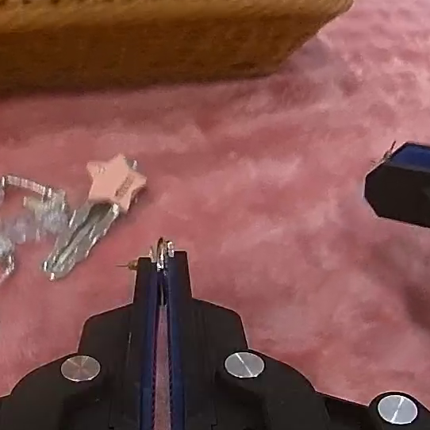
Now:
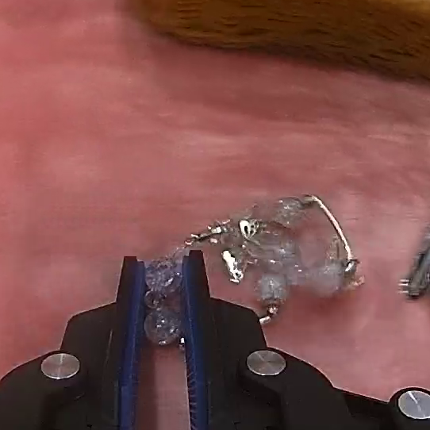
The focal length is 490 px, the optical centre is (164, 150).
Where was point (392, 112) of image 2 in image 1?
[66, 122]
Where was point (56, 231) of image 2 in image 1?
out of view
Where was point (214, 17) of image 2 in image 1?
out of view
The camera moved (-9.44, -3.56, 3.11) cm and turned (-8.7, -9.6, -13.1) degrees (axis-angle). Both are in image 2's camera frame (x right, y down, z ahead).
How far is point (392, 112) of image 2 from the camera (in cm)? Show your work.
In image 1: (66, 122)
Lens distortion: too large to triangulate
Depth ≈ 18.6 cm
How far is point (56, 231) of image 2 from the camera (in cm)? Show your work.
In image 1: out of view, so can't triangulate
Depth ≈ 12.5 cm
